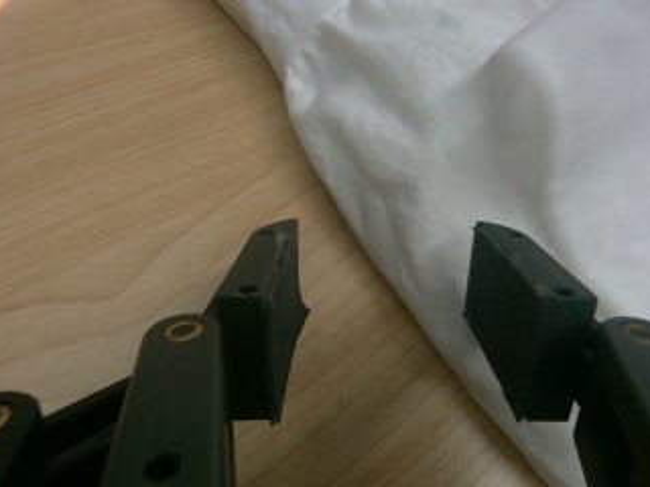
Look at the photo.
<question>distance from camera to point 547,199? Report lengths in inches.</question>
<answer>5.0 inches</answer>
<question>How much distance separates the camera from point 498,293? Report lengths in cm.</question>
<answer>8.4 centimeters</answer>
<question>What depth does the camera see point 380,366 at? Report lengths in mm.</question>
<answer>115 millimeters</answer>
